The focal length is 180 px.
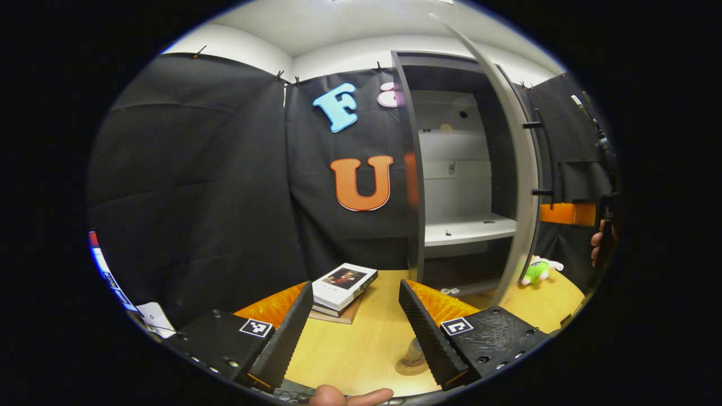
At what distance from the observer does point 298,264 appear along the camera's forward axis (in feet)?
2.977

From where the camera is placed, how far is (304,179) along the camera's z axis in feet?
2.908

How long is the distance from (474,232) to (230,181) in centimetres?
90.9

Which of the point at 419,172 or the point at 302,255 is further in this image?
the point at 302,255

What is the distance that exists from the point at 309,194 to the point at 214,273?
0.651 metres

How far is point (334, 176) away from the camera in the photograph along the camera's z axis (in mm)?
879

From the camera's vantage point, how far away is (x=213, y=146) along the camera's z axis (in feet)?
1.753

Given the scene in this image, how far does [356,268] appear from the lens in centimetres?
66.9

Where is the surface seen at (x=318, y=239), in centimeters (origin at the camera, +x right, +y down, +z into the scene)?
(-21.6, 20.5, 92.9)

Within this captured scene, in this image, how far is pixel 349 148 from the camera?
0.859m

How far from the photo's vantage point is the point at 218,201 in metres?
0.586

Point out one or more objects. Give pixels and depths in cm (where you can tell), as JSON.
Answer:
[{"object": "green plush toy", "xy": [536, 270]}, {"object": "grey cabinet", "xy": [414, 169], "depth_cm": 39.2}, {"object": "table", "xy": [350, 349]}, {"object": "empty white shelf", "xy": [471, 228], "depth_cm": 43.8}, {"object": "round cork coaster", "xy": [407, 370]}]

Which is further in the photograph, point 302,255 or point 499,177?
point 302,255

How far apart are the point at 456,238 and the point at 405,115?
36.9 centimetres

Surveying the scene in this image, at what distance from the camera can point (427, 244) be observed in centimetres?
39.0

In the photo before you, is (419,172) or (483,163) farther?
(483,163)

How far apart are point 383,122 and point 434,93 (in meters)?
0.321

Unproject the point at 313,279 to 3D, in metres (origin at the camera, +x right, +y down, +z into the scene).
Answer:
(-0.263, 0.489, 0.950)
